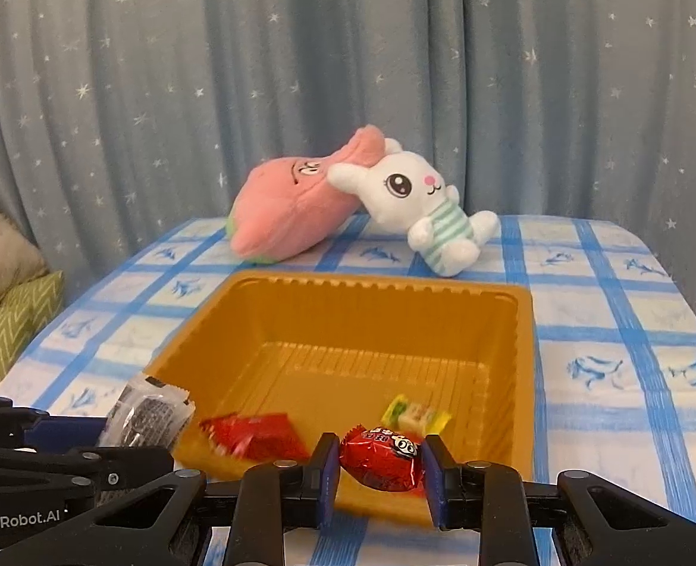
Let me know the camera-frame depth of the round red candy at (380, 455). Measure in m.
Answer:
0.126 m
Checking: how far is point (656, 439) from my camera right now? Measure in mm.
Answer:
258 mm
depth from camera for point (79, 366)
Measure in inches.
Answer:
17.0 in
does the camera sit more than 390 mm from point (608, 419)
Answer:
No
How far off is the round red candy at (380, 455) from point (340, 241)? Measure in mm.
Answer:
516 mm
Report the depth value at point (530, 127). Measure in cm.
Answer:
60.2 cm
